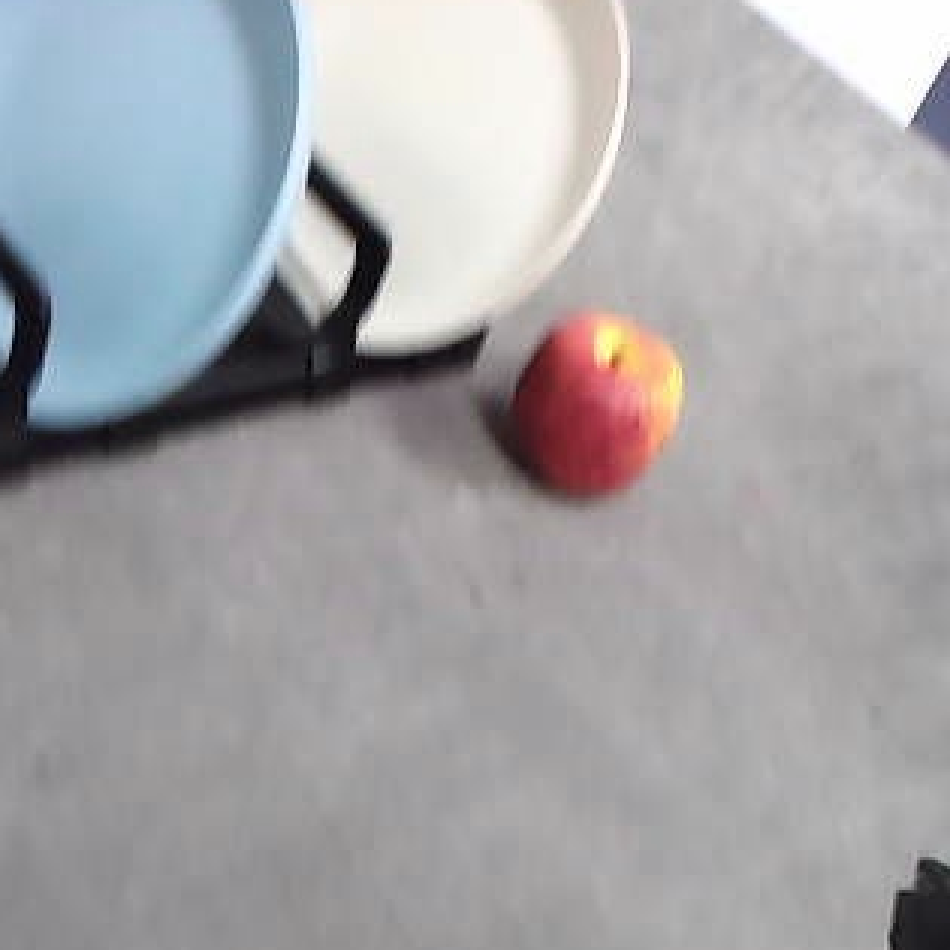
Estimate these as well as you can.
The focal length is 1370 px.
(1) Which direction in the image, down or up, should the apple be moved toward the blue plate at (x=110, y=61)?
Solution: up
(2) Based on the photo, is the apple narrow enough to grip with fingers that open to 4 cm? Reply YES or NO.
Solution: NO
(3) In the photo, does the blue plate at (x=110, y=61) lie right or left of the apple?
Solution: left
